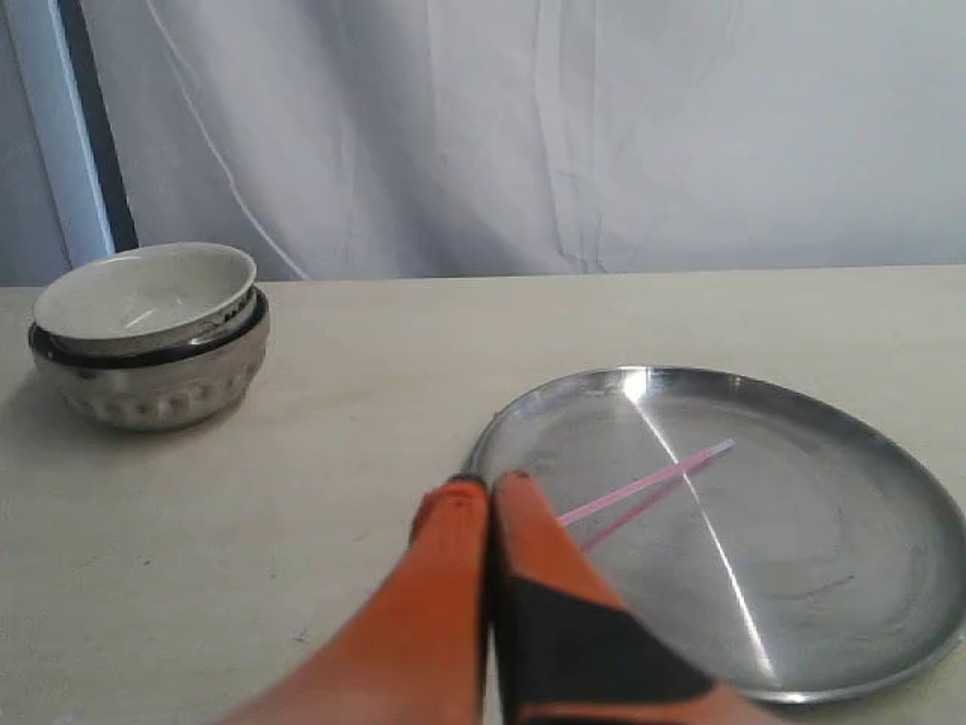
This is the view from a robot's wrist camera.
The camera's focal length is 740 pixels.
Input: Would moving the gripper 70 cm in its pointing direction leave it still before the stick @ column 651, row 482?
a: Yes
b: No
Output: b
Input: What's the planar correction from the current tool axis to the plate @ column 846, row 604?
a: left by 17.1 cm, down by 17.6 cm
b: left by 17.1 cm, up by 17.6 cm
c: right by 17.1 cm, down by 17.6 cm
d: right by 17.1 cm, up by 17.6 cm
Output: c
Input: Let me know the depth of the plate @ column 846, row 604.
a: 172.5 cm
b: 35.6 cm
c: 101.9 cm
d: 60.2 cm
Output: b
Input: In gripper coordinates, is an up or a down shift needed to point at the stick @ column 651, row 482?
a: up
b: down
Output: b
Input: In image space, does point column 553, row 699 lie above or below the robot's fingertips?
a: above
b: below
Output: b
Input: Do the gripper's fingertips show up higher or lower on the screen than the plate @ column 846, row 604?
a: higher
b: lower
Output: a
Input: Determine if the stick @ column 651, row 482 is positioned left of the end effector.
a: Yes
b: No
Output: b
